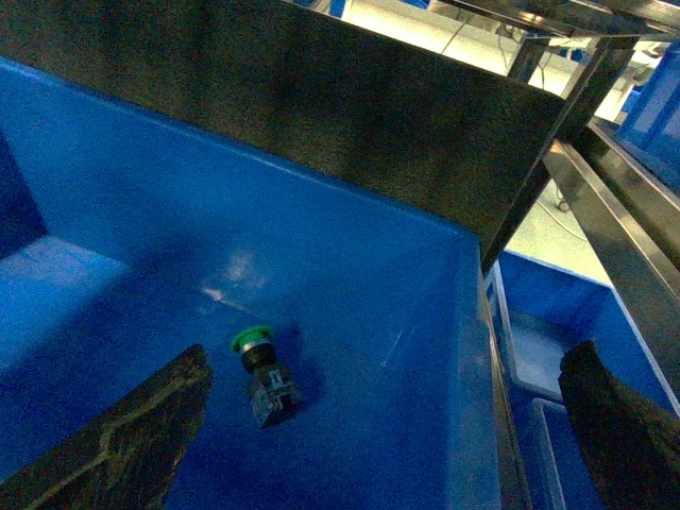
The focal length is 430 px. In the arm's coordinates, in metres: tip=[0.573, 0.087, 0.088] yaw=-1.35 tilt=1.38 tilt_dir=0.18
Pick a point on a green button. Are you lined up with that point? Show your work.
Green button: at (264, 374)
Spot straight below the gripper: below the image
Offset right in the image ≈ -0.033 m
Offset up in the image ≈ 0.141 m
Image right, in the arm's axes = (cos(yaw), sin(yaw)) = (cos(-1.35), sin(-1.35)) = (0.219, -0.976)
Image up, in the arm's axes = (-sin(yaw), cos(yaw)) = (0.976, 0.219)
Move = offset right × image right + offset up × image up = -0.033 × (0.219, -0.976) + 0.141 × (0.976, 0.219) = (0.130, 0.063) m
Target = tip + move = (0.573, 0.087) + (0.130, 0.063) = (0.703, 0.150) m
Distance to move = √(0.130² + 0.063²) = 0.144 m
Lined up (within 0.02 m)? 0.144 ≥ 0.02, so no
